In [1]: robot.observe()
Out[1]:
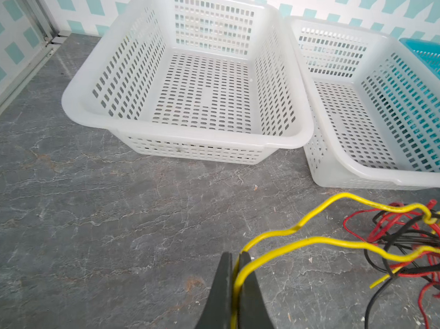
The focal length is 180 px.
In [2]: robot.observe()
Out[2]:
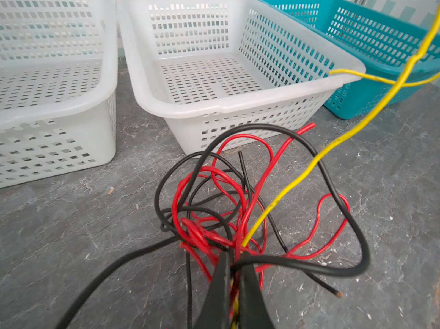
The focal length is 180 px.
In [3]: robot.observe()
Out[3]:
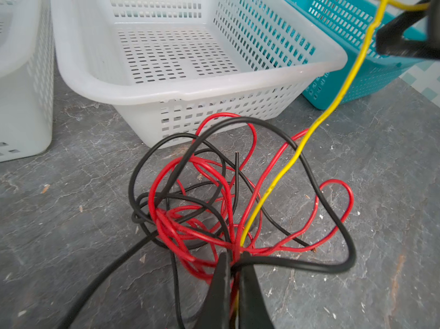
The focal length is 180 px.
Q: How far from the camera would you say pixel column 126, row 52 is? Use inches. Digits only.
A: 11.9
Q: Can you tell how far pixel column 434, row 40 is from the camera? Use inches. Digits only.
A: 4.2
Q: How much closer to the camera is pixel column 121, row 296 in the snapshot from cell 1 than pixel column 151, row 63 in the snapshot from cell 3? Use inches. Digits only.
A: 3.8
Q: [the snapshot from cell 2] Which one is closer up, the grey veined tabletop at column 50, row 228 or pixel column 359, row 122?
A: grey veined tabletop at column 50, row 228
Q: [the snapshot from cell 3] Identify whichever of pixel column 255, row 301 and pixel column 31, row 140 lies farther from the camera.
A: pixel column 31, row 140
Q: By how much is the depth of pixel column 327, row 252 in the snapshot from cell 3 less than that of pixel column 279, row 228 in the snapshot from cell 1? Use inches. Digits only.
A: 2.5
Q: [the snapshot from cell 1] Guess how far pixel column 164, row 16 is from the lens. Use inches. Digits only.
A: 15.0
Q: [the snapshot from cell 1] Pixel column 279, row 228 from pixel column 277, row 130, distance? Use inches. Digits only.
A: 5.0
